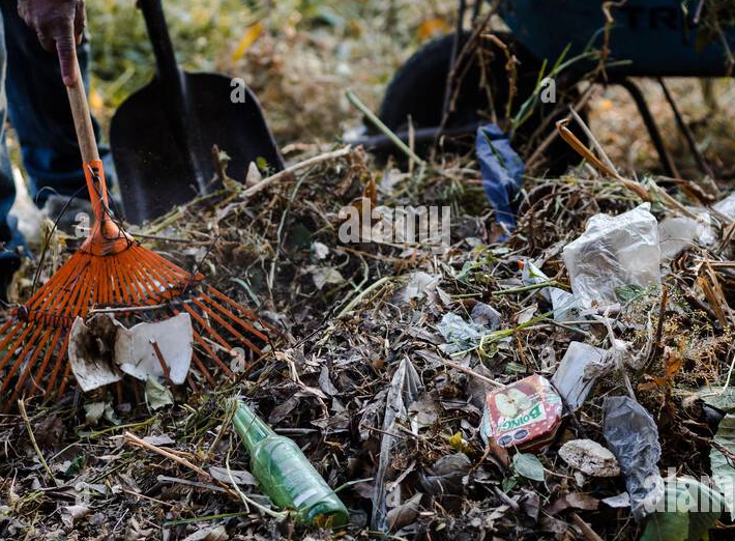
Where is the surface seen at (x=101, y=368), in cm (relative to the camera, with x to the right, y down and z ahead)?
(-61, 22, 245)

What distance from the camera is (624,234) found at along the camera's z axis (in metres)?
2.46

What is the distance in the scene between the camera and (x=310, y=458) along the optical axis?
2254mm

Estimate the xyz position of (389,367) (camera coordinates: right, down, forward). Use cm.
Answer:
(5, 22, 237)

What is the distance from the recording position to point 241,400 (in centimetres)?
239

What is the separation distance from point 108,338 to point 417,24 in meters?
2.94

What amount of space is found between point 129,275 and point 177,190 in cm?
73

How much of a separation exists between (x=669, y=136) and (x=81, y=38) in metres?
2.29

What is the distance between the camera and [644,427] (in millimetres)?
2095

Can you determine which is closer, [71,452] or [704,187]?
[71,452]

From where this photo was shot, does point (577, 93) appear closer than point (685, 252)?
No

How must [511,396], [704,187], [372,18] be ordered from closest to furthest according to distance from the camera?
[511,396], [704,187], [372,18]

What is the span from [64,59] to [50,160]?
895 millimetres

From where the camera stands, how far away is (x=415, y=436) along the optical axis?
215 centimetres

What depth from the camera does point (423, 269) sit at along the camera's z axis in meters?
2.69

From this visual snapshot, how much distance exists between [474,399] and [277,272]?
79 centimetres

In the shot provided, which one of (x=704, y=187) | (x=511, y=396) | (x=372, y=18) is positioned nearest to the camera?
(x=511, y=396)

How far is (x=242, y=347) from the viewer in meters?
2.65

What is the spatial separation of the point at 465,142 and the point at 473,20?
396mm

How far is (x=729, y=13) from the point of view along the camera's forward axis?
9.72 ft

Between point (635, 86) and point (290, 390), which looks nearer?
point (290, 390)

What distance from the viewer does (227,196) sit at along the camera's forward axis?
9.84ft

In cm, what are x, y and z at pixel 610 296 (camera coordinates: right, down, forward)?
(56, 6, 243)
